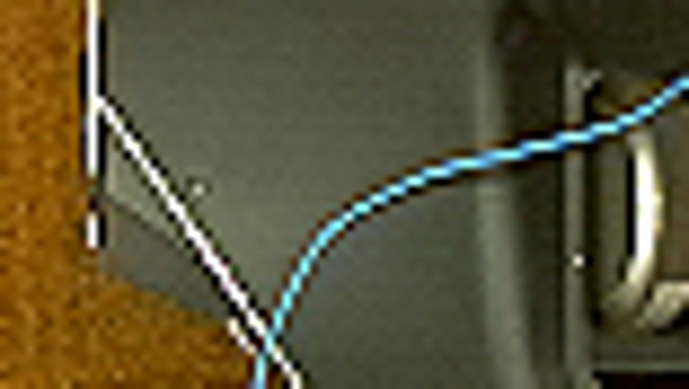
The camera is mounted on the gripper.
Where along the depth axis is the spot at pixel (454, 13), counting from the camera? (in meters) 0.413 m
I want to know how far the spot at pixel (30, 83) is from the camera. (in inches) 27.3 in
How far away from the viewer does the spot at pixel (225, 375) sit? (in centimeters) 69.6 cm
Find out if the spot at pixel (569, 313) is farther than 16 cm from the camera Yes
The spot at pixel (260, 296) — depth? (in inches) 15.2 in
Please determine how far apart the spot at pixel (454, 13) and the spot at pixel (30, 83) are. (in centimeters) 41.1 cm
